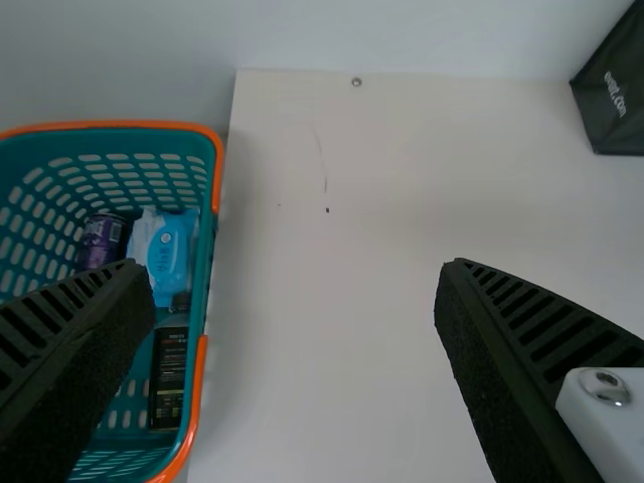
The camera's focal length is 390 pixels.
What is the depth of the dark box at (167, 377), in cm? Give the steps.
Physical size ≈ 11.4 cm
Edge pixels: (164, 430), (170, 326)
Size in pixels = √((170 − 164)² + (430 − 326)²) = 104 px
Depth = focal length × physical size ÷ size in pixels = 390 × 11.4 ÷ 104 = 42.8 cm
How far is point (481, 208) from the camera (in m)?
0.469
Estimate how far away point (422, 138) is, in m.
0.507
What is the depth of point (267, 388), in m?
0.380
